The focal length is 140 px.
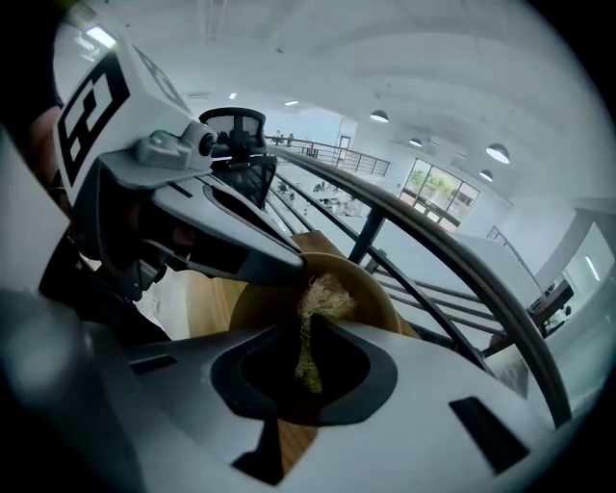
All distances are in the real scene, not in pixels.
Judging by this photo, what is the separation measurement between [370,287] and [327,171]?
693 millimetres

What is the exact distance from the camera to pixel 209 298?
370 mm

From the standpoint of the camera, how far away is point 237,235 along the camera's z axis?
7.2cm

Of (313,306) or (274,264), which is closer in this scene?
(274,264)

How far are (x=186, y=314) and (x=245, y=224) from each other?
439mm

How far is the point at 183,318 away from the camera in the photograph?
11.99 inches

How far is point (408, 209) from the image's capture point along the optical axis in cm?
41.0

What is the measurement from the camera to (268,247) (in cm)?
8.4

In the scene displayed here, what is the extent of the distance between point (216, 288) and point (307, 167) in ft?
2.52

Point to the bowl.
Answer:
(376, 288)

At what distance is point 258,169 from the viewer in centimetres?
63.6

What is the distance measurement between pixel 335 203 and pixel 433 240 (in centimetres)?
569.5

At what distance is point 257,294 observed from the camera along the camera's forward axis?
0.406 feet

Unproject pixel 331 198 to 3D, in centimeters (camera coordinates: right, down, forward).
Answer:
(100.1, -185.9, 574.9)

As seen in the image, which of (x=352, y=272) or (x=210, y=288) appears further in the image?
(x=210, y=288)

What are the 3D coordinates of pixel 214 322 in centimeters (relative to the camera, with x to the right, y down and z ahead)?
(-25.5, 21.4, 32.6)

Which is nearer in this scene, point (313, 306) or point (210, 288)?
point (313, 306)

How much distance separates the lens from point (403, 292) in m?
1.88
